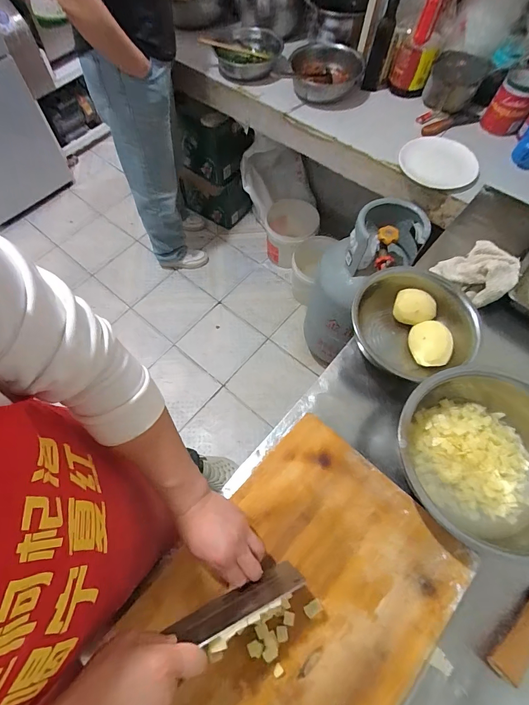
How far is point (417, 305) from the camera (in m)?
0.619
